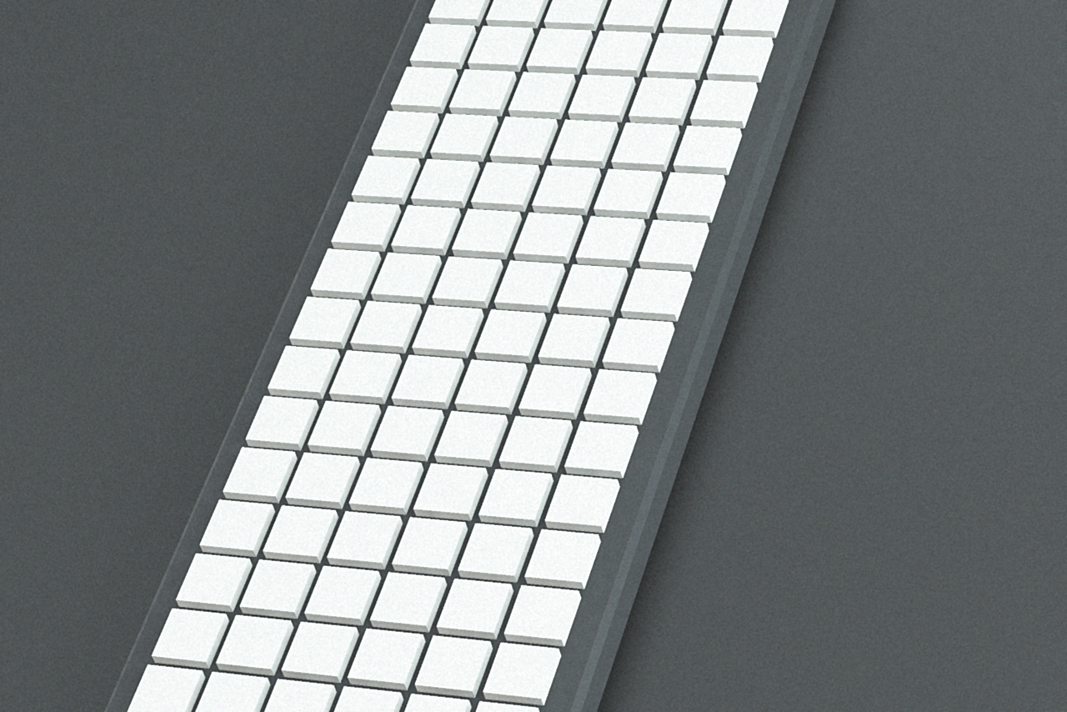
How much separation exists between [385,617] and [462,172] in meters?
0.165

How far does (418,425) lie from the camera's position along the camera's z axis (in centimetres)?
99.7

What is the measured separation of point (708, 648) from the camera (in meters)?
0.944

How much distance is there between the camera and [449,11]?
3.644ft

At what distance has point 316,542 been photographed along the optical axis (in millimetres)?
976

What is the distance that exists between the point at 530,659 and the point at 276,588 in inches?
3.10

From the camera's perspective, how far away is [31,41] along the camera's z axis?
1173mm

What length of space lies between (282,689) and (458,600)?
5.2 centimetres

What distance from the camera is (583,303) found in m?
1.014

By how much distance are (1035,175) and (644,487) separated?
157 mm

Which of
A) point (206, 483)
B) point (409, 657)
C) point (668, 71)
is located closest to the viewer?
point (409, 657)

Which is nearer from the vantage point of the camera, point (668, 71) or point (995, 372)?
point (995, 372)

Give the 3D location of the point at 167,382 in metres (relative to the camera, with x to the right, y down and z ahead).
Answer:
(-0.107, 0.008, 1.054)

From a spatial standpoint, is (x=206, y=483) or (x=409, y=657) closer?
(x=409, y=657)

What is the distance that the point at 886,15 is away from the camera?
3.580 ft

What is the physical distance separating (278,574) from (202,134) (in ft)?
0.663

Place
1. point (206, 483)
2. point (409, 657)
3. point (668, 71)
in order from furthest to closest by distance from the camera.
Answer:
point (668, 71)
point (206, 483)
point (409, 657)

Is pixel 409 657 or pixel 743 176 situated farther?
pixel 743 176

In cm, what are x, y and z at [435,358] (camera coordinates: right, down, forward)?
(-2.7, 0.1, 101.3)

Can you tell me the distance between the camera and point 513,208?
1.049 m

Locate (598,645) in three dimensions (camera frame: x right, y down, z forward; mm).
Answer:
(17, 75, 936)

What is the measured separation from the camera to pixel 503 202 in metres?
1.049

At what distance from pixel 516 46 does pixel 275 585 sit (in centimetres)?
20.9
